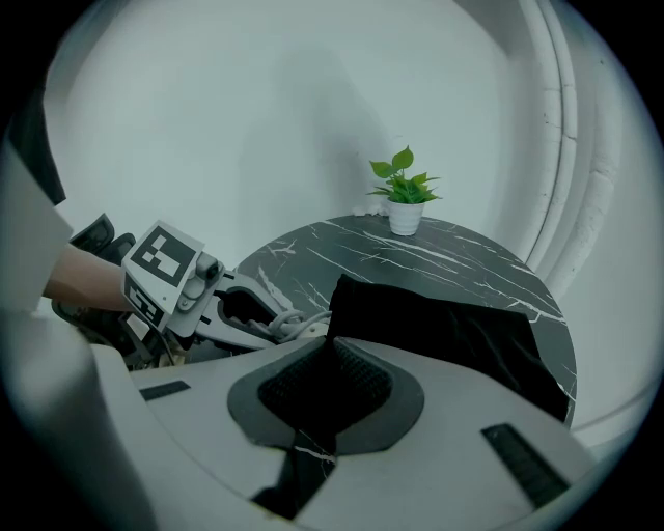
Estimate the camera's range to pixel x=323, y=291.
Approximately 29.1 centimetres.
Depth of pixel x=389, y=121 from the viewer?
About 40.6 centimetres.
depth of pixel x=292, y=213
Close to 60.8 centimetres.
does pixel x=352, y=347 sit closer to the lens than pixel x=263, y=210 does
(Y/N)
Y
